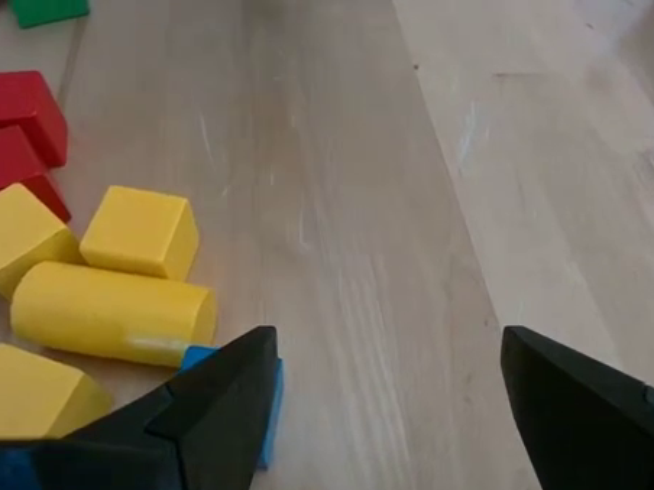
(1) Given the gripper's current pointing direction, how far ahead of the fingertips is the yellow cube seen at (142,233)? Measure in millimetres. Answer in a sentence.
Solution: Ignoring sideways offset, the yellow cube seen at (142,233) is ahead of the fingertips along the approach axis by 63 millimetres.
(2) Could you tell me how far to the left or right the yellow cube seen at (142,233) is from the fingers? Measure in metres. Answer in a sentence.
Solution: The side offset from the fingertips to the yellow cube seen at (142,233) works out to 0.083 metres left.
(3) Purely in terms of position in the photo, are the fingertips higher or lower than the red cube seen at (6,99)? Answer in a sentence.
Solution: The fingertips are lower in the photo.
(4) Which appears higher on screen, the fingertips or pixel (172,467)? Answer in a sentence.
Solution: The fingertips are higher in the shot.
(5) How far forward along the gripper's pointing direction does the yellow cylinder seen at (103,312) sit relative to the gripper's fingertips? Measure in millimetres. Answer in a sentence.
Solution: The yellow cylinder seen at (103,312) lies ahead of the gripper tips, along the gripper axis, by 42 millimetres.
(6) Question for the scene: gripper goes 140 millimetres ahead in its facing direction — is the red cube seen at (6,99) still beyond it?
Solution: nope
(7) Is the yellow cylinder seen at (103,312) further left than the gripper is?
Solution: yep
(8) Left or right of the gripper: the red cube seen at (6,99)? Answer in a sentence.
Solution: Horizontally, the red cube seen at (6,99) is offset from the gripper to the left.
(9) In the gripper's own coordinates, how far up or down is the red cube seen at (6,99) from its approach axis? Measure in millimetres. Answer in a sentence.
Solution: The gripper's vertical error to the red cube seen at (6,99), expressed in its own frame, is 51 millimetres up.
